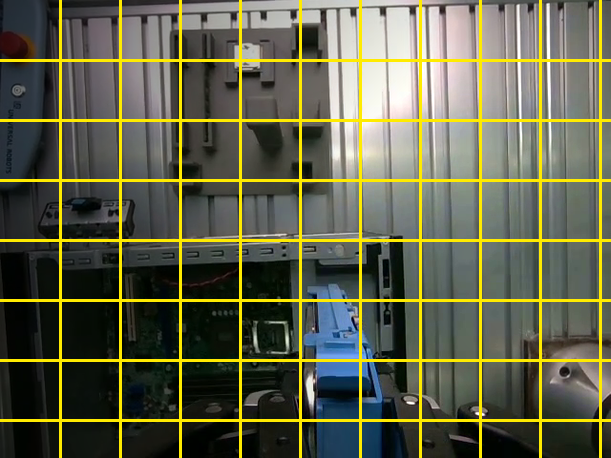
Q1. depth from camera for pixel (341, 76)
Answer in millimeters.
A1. Pixel (341, 76) sits about 500 millimetres away.

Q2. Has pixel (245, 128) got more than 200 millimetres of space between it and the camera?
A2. yep

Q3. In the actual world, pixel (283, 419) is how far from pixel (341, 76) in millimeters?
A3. The distance is about 479 millimetres.

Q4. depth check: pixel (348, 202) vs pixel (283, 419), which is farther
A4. I'd go with pixel (348, 202).

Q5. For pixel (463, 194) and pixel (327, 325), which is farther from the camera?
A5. pixel (463, 194)

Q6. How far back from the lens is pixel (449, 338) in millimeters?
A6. Somewhere near 512 millimetres.

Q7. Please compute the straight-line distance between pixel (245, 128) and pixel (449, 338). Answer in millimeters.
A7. About 392 millimetres.

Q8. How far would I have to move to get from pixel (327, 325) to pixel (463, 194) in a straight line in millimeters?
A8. Estimated: 407 millimetres.

